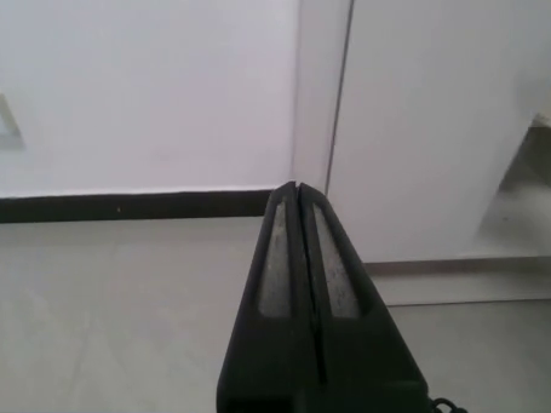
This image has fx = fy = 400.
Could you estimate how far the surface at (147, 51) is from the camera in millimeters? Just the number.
648
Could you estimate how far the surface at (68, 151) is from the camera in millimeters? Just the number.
742
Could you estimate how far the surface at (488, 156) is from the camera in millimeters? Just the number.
522
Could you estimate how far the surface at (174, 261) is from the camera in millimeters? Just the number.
779
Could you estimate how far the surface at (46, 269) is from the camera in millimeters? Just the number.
746
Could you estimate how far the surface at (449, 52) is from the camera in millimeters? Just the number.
428
